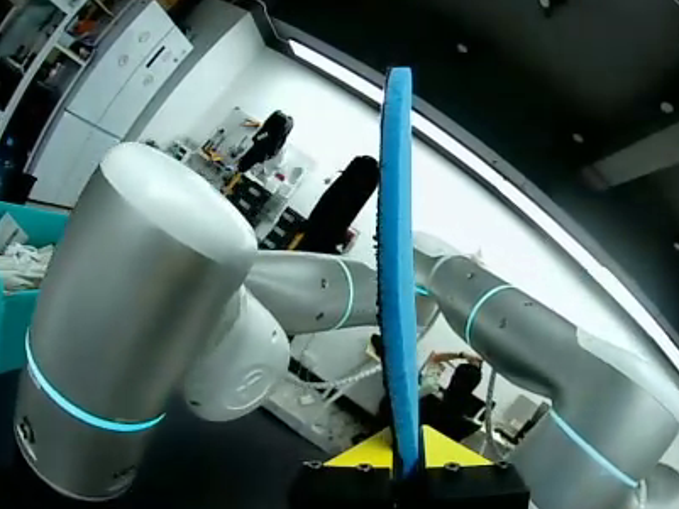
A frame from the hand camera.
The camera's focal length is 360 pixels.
**Question:** For the spot at pixel <266, 168> and the spot at pixel <468, 4>, which is farther from the camera?
**Answer:** The spot at pixel <266, 168>

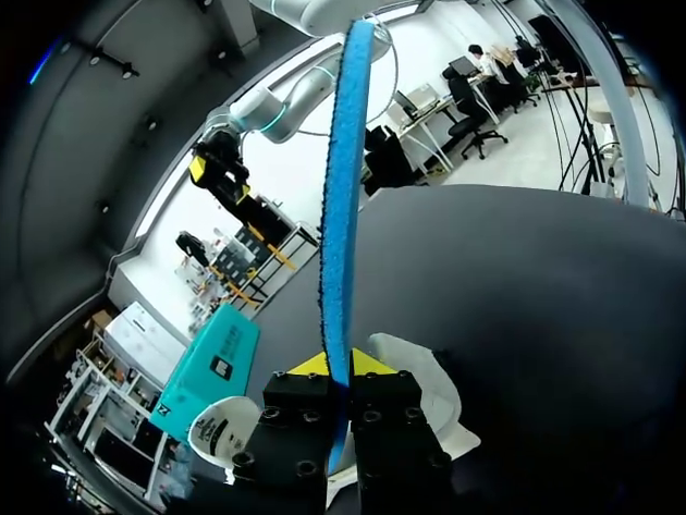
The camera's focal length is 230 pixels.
**Question:** For the blue insole at <342, 192> and the spot at pixel <365, 280>, which is farther from the camera?
**Answer:** The spot at pixel <365, 280>

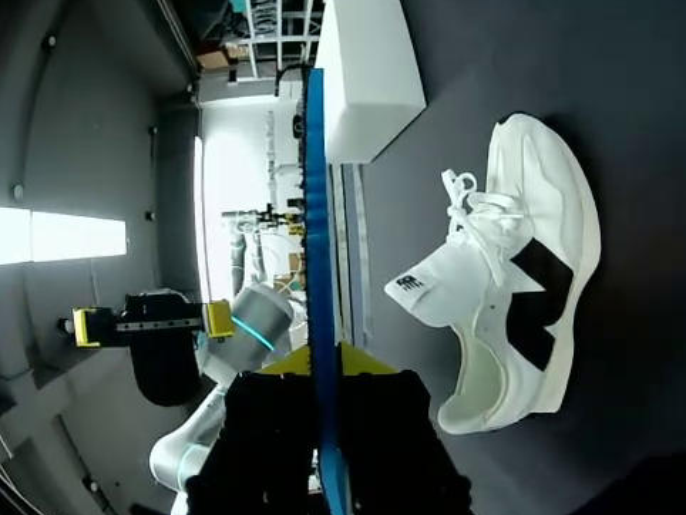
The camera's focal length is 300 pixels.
**Question:** For the spot at pixel <470, 436> and the spot at pixel <493, 393>, which is farther from the camera?
**Answer:** The spot at pixel <470, 436>

